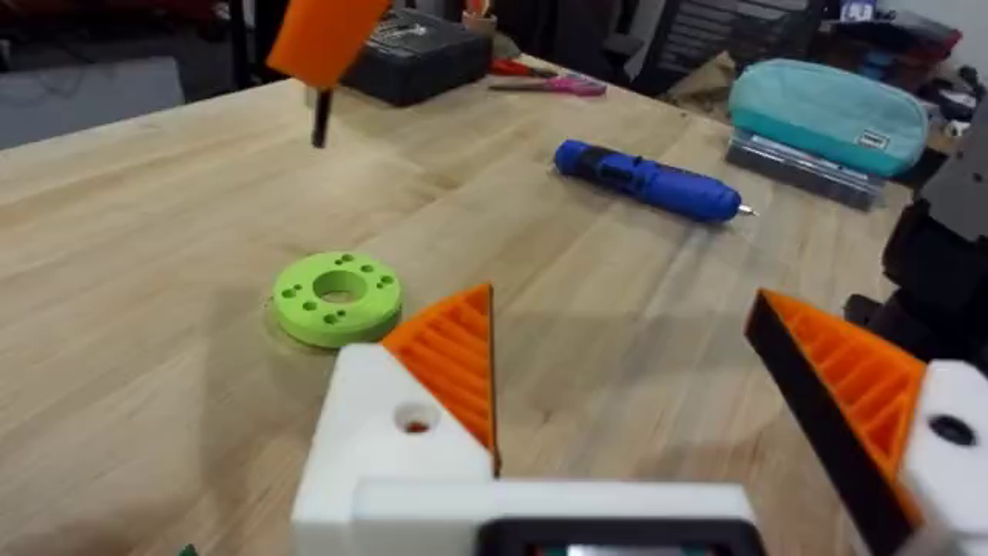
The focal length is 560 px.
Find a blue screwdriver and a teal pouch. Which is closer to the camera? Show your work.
Blue screwdriver: at (667, 187), depth ≈ 60.1 cm
Teal pouch: at (814, 107), depth ≈ 72.8 cm
Compare the depths: 60.1 < 72.8
Closer: blue screwdriver
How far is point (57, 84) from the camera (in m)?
1.242
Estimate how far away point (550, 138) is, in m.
0.730
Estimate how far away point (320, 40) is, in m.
0.151
